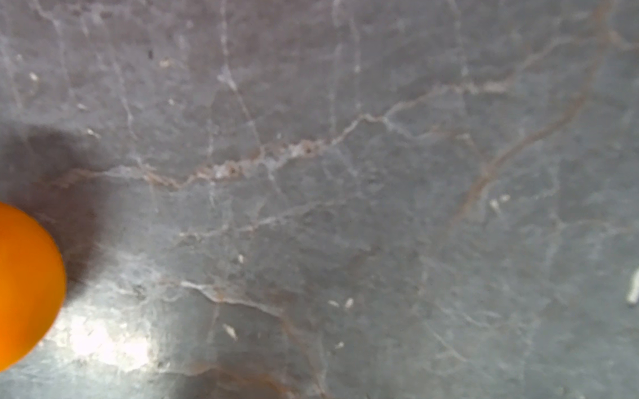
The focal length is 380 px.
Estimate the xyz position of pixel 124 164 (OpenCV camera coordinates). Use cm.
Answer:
(-4.1, -0.7, 7.5)

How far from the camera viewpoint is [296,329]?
3.38 inches

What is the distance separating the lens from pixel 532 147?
8.9cm

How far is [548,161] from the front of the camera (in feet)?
0.29

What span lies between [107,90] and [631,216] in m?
0.11

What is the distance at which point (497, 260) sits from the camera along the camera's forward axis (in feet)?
0.30

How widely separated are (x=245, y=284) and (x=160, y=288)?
19 mm

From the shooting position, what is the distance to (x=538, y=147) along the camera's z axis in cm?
8.9

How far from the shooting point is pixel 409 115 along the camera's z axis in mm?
84

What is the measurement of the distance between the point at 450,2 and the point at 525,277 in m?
0.06

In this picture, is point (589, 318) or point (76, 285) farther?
point (589, 318)

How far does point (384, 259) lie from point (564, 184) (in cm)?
3.9

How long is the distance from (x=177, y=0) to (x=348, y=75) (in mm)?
36

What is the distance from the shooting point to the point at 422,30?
0.08m

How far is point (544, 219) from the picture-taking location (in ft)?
0.30

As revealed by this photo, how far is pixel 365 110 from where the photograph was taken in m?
0.08

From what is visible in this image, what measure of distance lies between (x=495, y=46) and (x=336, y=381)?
0.07 meters

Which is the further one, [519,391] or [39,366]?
[519,391]

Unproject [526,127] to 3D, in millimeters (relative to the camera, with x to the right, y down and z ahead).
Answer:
(40, -13, 88)

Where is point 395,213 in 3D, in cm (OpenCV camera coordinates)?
(1.5, 0.3, 8.6)
